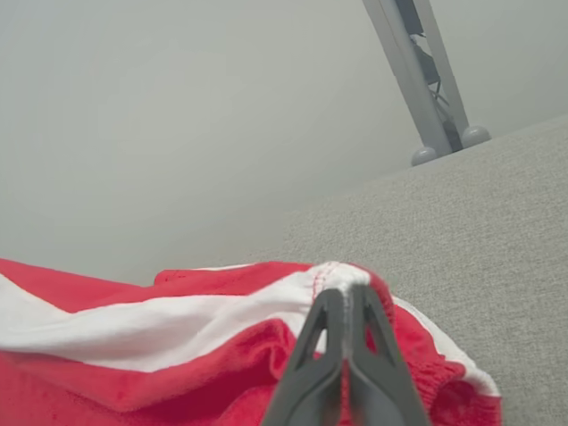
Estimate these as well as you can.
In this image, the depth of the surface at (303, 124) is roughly 0.676 m.
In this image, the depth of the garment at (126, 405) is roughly 0.159 m.
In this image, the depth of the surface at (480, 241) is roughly 0.244 m.
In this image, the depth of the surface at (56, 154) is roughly 0.798 m.
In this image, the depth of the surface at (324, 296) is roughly 0.096 m.
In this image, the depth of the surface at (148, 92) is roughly 0.699 m.
